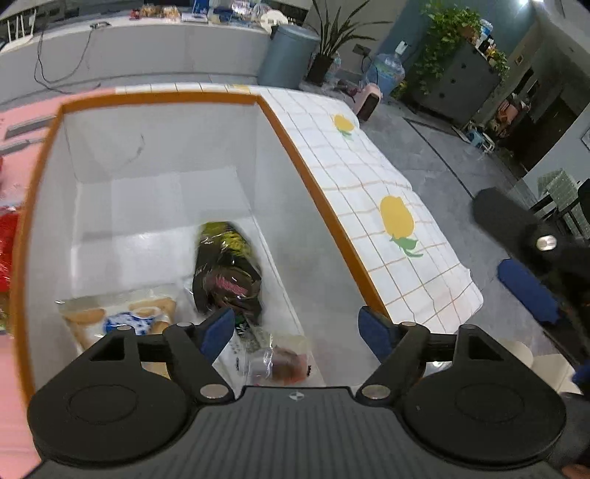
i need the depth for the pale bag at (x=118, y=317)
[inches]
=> 6 in
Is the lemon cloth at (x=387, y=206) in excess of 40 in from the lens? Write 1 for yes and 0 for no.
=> 0
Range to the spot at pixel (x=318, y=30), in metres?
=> 1.41 m
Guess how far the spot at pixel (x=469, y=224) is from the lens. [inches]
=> 56 in
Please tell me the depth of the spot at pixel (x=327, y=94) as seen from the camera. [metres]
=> 1.59 m
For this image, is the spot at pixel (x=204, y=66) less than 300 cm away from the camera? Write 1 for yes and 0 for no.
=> 1
